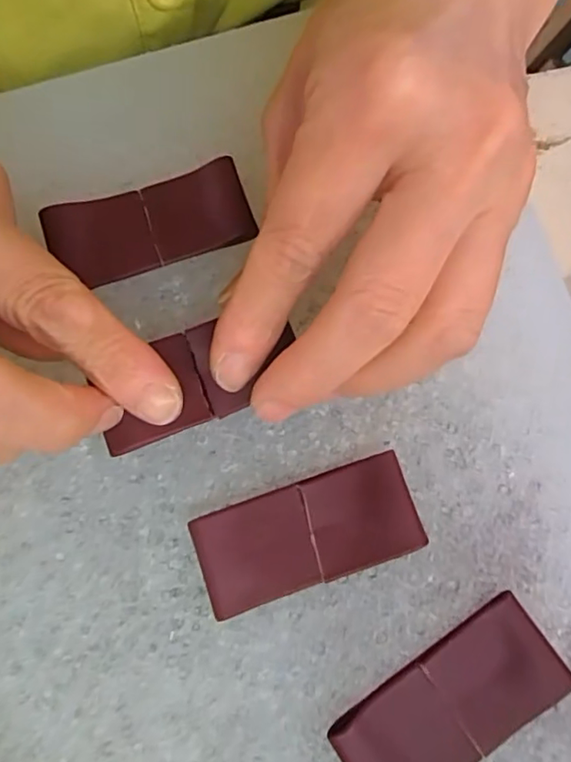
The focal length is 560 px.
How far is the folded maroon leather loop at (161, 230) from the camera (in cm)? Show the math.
Opposite edges: (48, 250), (245, 195)
Actual span: about 6.3 cm
Span in the image = sqrt((245 - 48)^2 + (250 - 195)^2) = 205 px
Depth = focal length * actual span / span in the image = 560 * 6.3 / 205 = 17.2 cm
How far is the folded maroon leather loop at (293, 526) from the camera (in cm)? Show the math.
Opposite edges: (201, 572), (410, 496)
Actual span: about 6.1 cm
Span in the image = sqrt((410 - 201)^2 + (572 - 496)^2) = 222 px
Depth = focal length * actual span / span in the image = 560 * 6.1 / 222 = 15.4 cm
